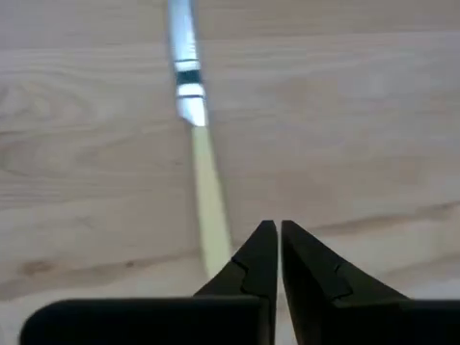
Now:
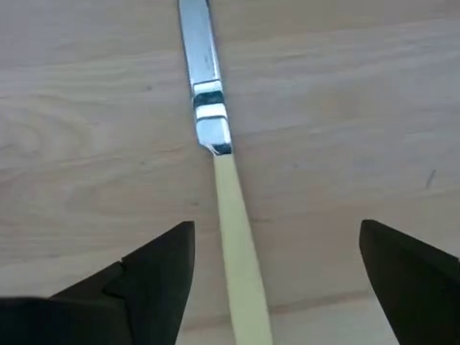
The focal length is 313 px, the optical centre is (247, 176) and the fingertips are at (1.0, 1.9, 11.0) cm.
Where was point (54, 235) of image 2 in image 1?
[63, 184]
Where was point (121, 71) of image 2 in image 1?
[119, 57]
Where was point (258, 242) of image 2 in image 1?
[225, 192]
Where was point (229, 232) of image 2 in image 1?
[203, 184]
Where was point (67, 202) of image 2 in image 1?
[74, 159]
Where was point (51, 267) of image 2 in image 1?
[59, 210]
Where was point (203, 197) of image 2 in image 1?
[185, 158]
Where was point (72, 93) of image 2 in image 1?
[79, 72]
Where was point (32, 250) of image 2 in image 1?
[44, 195]
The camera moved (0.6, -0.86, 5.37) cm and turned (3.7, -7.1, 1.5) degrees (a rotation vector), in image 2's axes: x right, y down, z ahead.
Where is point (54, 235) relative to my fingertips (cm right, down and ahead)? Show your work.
Match in image 1: (63, 184)
Lens distortion: small
Without the rotation = (63, 184) rotated by (-3.7, 7.1, -1.5) degrees = (112, 207)
Parallax in x = 112 - 54 = 58 px
Pixels from centre = 112 - 247 = -135 px
Depth = (focal length · move right - pixels from centre · move ahead) / parallax = (313 · 0.6 - (-135) · 5.37) / 58 = (187.8 - (-724.95)) / 58 = 912.75 / 58 = 15.7 cm
Right of the camera = (x - centre x) · depth / focal length = (54 - 247) · 15.7 / 313 = -9.7 cm
Down from the camera = (y - centre y) · depth / focal length = (235 - 176) · 15.7 / 313 = 3.0 cm
From the fingertips = (right, down, depth) - fingertips = (-9.7, 3.0, 15.7) - (1.0, 1.9, 11.0) = (-10.7, 1.1, 4.7) cm
Between the fingers? no
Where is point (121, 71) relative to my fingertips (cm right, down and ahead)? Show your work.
Match in image 1: (119, 57)
Lens distortion: small
Without the rotation = (119, 57) rotated by (-3.7, 7.1, -1.5) degrees = (162, 87)
Parallax in x = 162 - 121 = 41 px
Pixels from centre = 162 - 247 = -85 px
Depth = (focal length · move right - pixels from centre · move ahead) / parallax = (313 · 0.6 - (-85) · 5.37) / 41 = (187.8 - (-456.45)) / 41 = 644.25 / 41 = 15.7 cm
Right of the camera = (x - centre x) · depth / focal length = (121 - 247) · 15.7 / 313 = -6.3 cm
Down from the camera = (y - centre y) · depth / focal length = (71 - 176) · 15.7 / 313 = -5.3 cm
From the fingertips = (right, down, depth) - fingertips = (-6.3, -5.3, 15.7) - (1.0, 1.9, 11.0) = (-7.3, -7.2, 4.7) cm
Between the fingers? no
